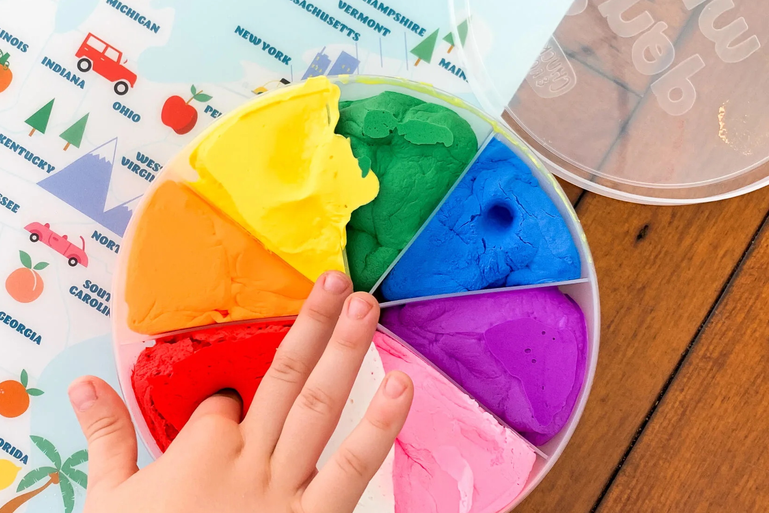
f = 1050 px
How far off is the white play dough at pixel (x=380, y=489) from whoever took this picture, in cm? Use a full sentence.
The range from the camera to the white play dough at pixel (x=380, y=489) is 34.6 centimeters.
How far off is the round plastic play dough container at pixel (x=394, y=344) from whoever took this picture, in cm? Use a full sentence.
The range from the camera to the round plastic play dough container at pixel (x=394, y=344) is 34.8 centimeters.
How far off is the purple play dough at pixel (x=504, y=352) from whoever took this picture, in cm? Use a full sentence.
The range from the camera to the purple play dough at pixel (x=504, y=352) is 34.4 centimeters.
